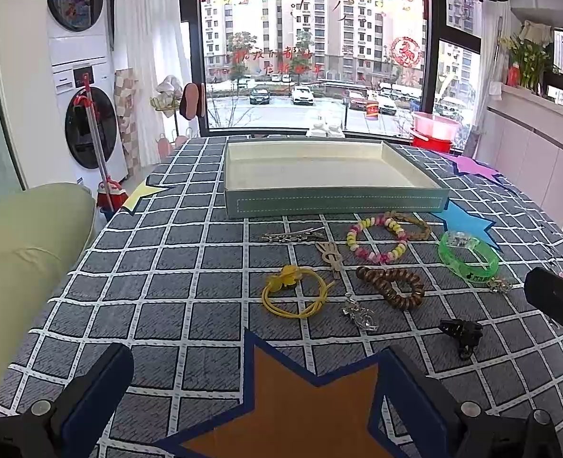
- the grey checked tablecloth at (166, 279) range from camera: 0.8 feet.
- the point at (232, 79) distance from viewpoint: 6.6 feet.
- measured depth of the point at (123, 96): 5.1 feet.
- distance the point at (239, 215) to the point at (71, 82): 4.9 feet.
- the point at (274, 94) depth value: 6.8 feet.
- depth separation the point at (71, 82) to the point at (137, 149): 2.5 feet.
